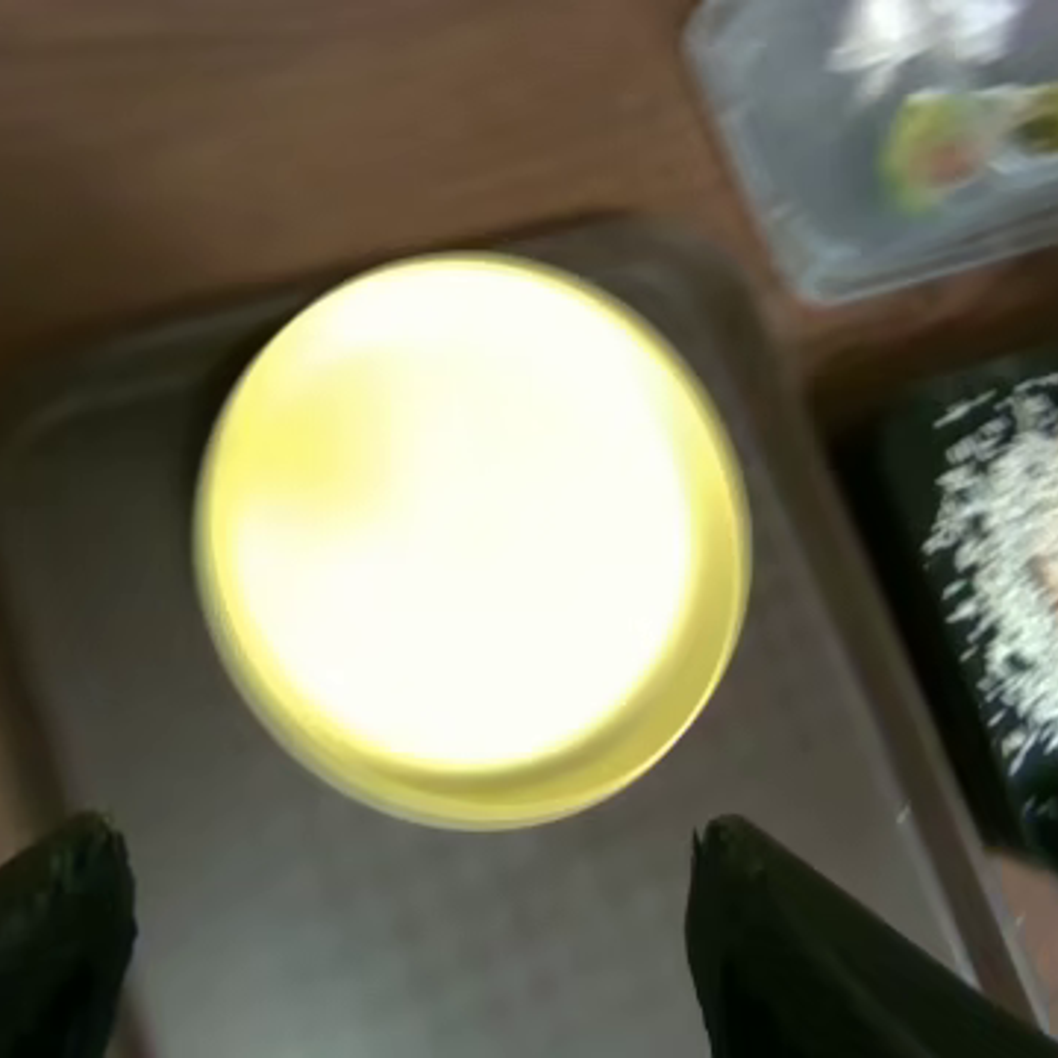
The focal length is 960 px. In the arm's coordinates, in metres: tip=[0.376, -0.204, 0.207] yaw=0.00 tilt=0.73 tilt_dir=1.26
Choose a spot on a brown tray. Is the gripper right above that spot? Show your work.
Brown tray: at (354, 936)
Spot straight below the gripper: (216, 788)
Gap right in the picture ~ 0.044 m
Gap up in the picture ~ -0.045 m
Picture right, in the arm's axes = (cos(yaw), sin(yaw)) = (cos(0.00), sin(0.00)) = (1.000, 0.000)
Picture up, in the arm's axes = (-sin(yaw), cos(yaw)) = (0.000, 1.000)
Move = gap right * picture right + gap up * picture up = 0.044 * (1.000, 0.000) + (-0.045) * (0.000, 1.000) = (0.044, -0.045) m
New position = tip + move = (0.376, -0.204) + (0.044, -0.045) = (0.420, -0.249) m
Distance to move = sqrt(0.044**2 + (-0.045)**2) = 0.063 m
Lined up (within 0.02 m)? 0.063 >= 0.02, so no
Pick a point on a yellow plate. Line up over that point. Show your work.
Yellow plate: at (471, 524)
Spot straight below the gripper: (216, 788)
Gap right in the picture ~ 0.083 m
Gap up in the picture ~ 0.089 m
Picture right, in the arm's axes = (cos(yaw), sin(yaw)) = (cos(0.00), sin(0.00)) = (1.000, 0.000)
Picture up, in the arm's axes = (-sin(yaw), cos(yaw)) = (0.000, 1.000)
Move = gap right * picture right + gap up * picture up = 0.083 * (1.000, 0.000) + 0.089 * (0.000, 1.000) = (0.083, 0.089) m
New position = tip + move = (0.376, -0.204) + (0.083, 0.089) = (0.459, -0.115) m
Distance to move = sqrt(0.083**2 + 0.089**2) = 0.122 m
Lined up to begin with (within 0.02 m)? 0.122 >= 0.02, so no
